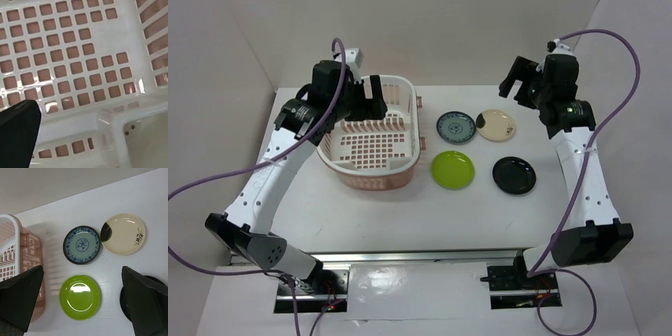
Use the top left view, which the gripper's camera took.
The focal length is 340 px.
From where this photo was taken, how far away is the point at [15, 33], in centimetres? 47.0 centimeters
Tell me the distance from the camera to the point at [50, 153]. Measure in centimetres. 46.1 centimeters
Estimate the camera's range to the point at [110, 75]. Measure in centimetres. 47.4 centimeters
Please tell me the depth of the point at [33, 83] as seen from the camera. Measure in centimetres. 46.6 centimeters
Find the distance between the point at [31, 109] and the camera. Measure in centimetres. 15.2 centimeters
